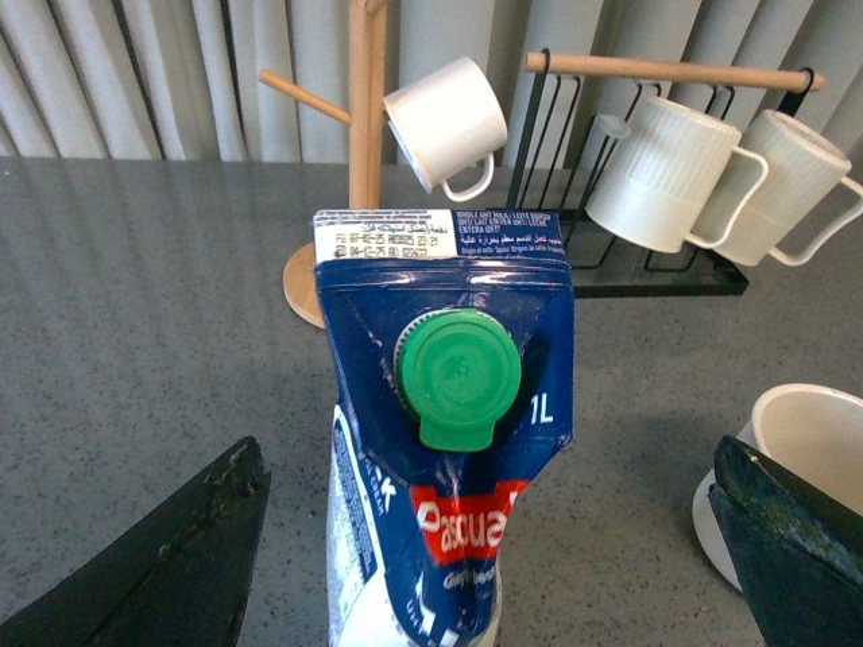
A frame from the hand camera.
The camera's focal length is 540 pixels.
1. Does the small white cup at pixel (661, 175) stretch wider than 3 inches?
yes
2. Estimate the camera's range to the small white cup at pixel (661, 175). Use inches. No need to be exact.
Close to 15 inches.
